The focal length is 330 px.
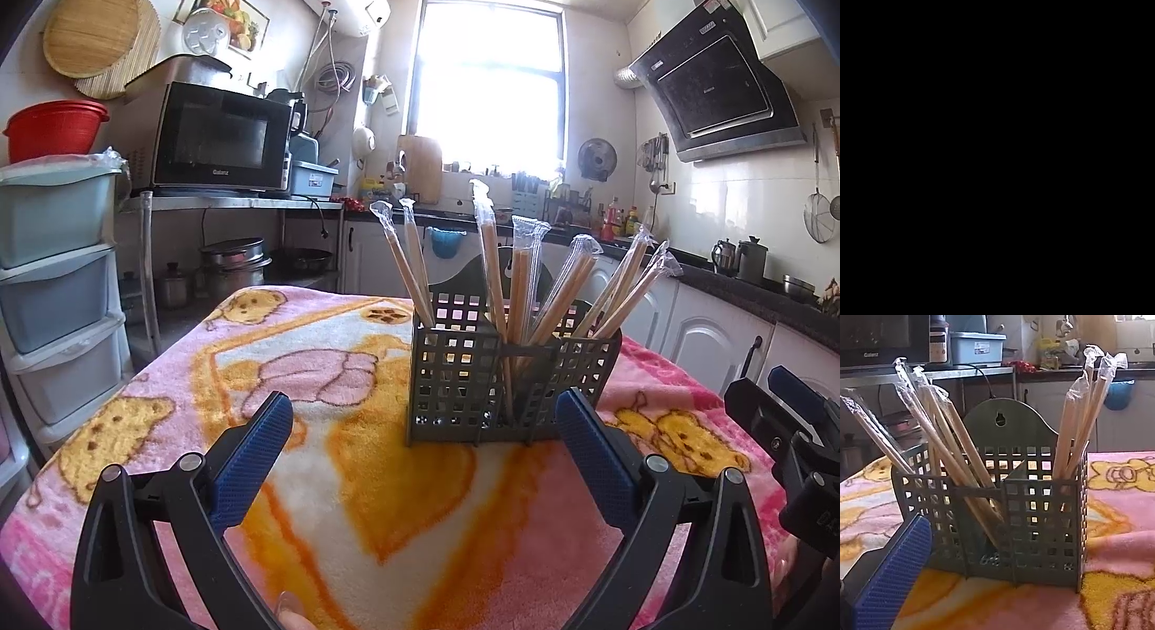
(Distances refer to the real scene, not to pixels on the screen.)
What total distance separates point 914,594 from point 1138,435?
1.41m

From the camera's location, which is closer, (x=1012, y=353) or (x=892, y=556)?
(x=892, y=556)

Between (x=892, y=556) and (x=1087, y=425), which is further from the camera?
(x=1087, y=425)

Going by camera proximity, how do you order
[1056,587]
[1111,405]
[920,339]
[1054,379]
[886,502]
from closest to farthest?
[1056,587] < [886,502] < [920,339] < [1111,405] < [1054,379]

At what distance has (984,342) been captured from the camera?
59.44 inches

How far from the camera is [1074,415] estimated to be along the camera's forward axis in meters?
0.20

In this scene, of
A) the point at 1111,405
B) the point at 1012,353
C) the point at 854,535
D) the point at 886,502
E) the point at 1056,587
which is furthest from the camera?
the point at 1012,353

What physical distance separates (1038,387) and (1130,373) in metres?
0.49

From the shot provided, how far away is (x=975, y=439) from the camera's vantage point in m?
0.34

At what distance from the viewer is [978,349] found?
1.48 meters

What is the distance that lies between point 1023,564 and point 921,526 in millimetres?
189

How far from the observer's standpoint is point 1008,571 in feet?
0.96

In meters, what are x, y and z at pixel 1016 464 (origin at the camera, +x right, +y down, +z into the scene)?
(0.019, -0.008, 0.328)

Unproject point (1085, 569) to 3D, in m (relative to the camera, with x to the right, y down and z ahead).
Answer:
(0.079, 0.094, 0.298)

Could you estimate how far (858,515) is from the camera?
0.47 meters

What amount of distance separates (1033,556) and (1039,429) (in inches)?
4.67

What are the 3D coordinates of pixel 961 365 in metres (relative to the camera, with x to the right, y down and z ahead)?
(-0.171, -0.460, 1.393)

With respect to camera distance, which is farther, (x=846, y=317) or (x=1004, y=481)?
(x=846, y=317)

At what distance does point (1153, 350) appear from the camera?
175.5cm

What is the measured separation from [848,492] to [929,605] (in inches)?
14.95

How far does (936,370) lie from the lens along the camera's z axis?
122.9 cm

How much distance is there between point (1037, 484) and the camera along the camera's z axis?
25.2 cm

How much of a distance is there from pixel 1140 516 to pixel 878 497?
0.41 meters
